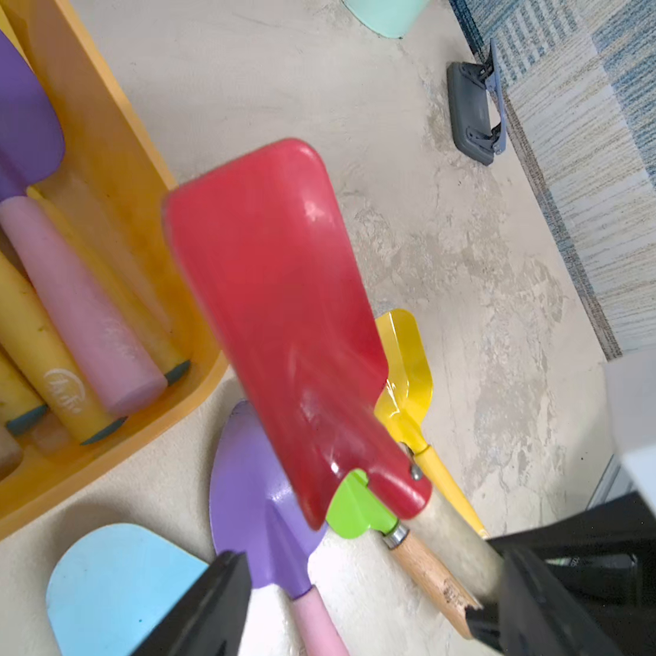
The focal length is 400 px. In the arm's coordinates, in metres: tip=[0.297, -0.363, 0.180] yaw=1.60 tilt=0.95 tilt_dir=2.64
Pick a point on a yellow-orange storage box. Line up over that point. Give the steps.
Yellow-orange storage box: at (106, 153)
Going straight down, the gripper lands at: (216, 522)
Gap right in the image ≈ -0.078 m
Gap up in the image ≈ 0.163 m
Image right, in the arm's axes = (cos(yaw), sin(yaw)) = (cos(1.60), sin(1.60)) = (-0.029, 1.000)
Image up, in the arm's axes = (-sin(yaw), cos(yaw)) = (-1.000, -0.029)
Move = gap right · image right + gap up · image up = -0.078 · (-0.029, 1.000) + 0.163 · (-1.000, -0.029) = (-0.161, -0.083) m
Target = tip + move = (0.297, -0.363) + (-0.161, -0.083) = (0.136, -0.446) m
Distance to move = √((-0.161)² + (-0.083)²) = 0.181 m
Lined up already (within 0.02 m)? 0.181 ≥ 0.02, so no
